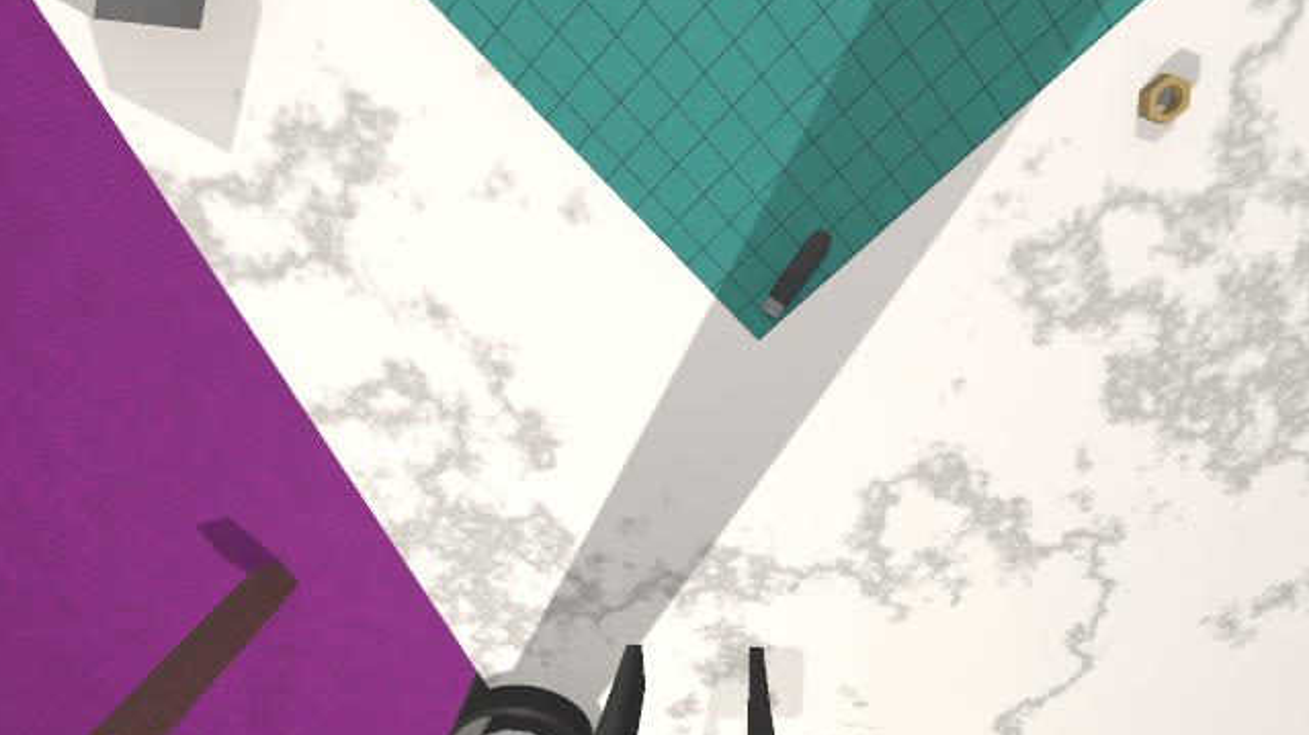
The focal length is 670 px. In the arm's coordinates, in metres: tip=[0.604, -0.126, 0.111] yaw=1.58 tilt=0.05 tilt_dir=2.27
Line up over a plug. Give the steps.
Plug: at (797, 273)
Spot straight below the gripper: (716, 332)
Error right in the picture ~ 0.036 m
Error up in the picture ~ 0.030 m
Picture right, in the arm's axes = (cos(yaw), sin(yaw)) = (cos(1.58), sin(1.58)) = (-0.009, 1.000)
Picture up, in the arm's axes = (-sin(yaw), cos(yaw)) = (-1.000, -0.009)
Move = error right * picture right + error up * picture up = 0.036 * (-0.009, 1.000) + 0.030 * (-1.000, -0.009) = (-0.030, 0.036) m
Target = tip + move = (0.604, -0.126) + (-0.030, 0.036) = (0.574, -0.090) m
Length of the move = sqrt((-0.030)**2 + 0.036**2) = 0.047 m
Lined up before the move (within 0.02 m)? 0.047 >= 0.02, so no
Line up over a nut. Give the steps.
Nut: at (1174, 105)
Spot straight below the gripper: (716, 332)
Error right in the picture ~ 0.187 m
Error up in the picture ~ 0.100 m
Picture right, in the arm's axes = (cos(yaw), sin(yaw)) = (cos(1.58), sin(1.58)) = (-0.009, 1.000)
Picture up, in the arm's axes = (-sin(yaw), cos(yaw)) = (-1.000, -0.009)
Move = error right * picture right + error up * picture up = 0.187 * (-0.009, 1.000) + 0.100 * (-1.000, -0.009) = (-0.102, 0.186) m
Target = tip + move = (0.604, -0.126) + (-0.102, 0.186) = (0.502, 0.060) m
Length of the move = sqrt((-0.102)**2 + 0.186**2) = 0.212 m
Lined up before the move (within 0.02 m)? 0.212 >= 0.02, so no
